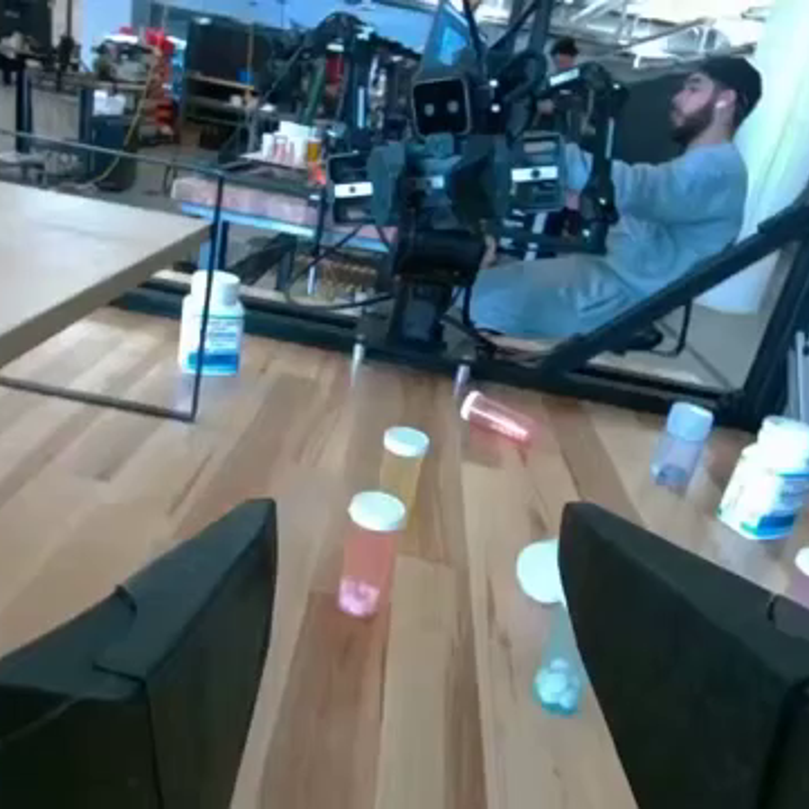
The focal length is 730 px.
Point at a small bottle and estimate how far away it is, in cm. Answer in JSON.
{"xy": [378, 513], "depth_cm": 34.7}
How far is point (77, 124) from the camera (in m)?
3.226
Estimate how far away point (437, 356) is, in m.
0.724
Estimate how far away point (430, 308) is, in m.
0.729
